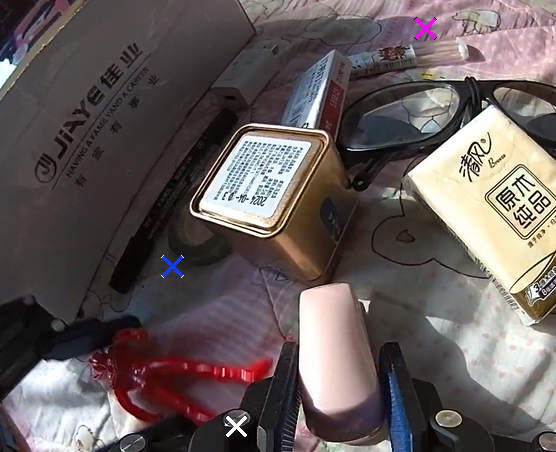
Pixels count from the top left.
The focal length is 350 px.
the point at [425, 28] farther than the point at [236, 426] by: 12.9 cm
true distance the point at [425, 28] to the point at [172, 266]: 22.9 cm
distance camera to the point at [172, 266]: 19.3 cm
